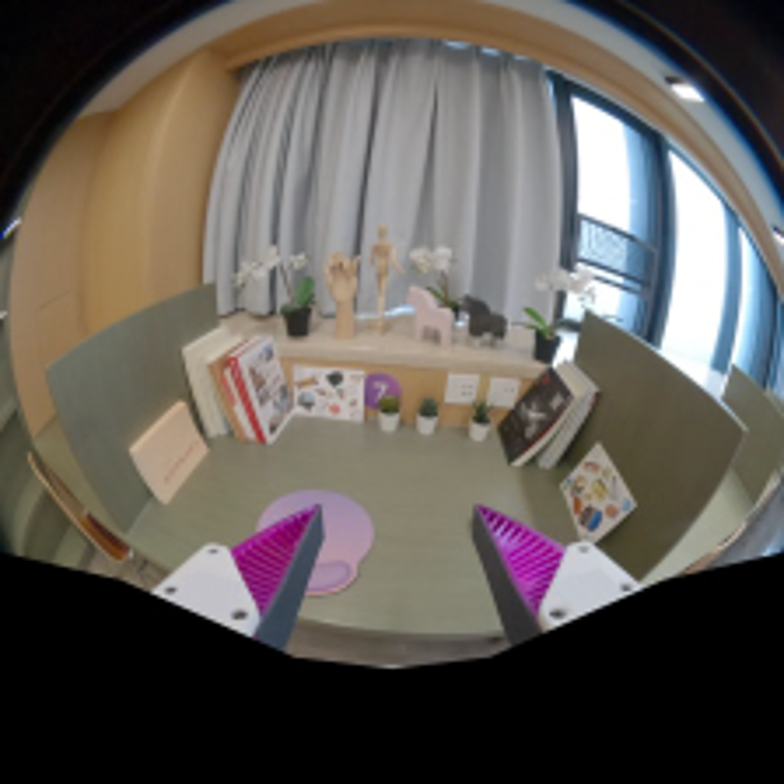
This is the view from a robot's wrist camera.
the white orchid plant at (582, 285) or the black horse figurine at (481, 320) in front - The white orchid plant
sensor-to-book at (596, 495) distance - 20.8 inches
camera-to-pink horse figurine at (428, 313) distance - 32.7 inches
